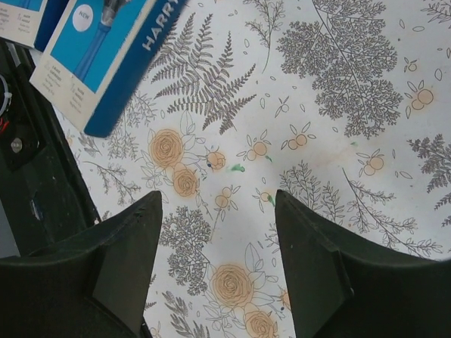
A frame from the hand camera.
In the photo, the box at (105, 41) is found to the left of the gripper.
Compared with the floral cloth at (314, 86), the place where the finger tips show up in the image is lower.
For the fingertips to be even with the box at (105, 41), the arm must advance 199 mm.
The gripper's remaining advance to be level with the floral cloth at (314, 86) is 128 mm.
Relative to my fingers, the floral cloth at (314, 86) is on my right.
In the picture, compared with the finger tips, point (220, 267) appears lower.
